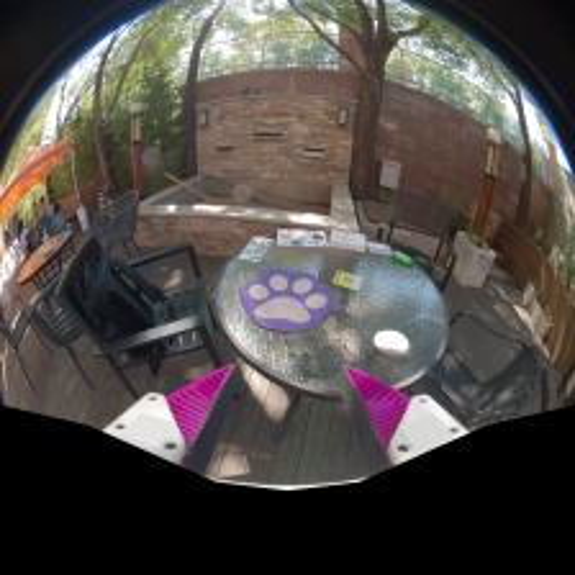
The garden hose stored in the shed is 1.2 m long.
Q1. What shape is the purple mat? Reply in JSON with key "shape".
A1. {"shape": "paw print"}

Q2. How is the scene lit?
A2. Daylight with dappled shade

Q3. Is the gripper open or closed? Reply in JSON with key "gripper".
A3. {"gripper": "open"}

Q4. How far away does the small white mouse at (391, 340) sit from the point where this was shot? In m, please.
A4. 0.51

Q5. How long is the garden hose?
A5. 1.2 m

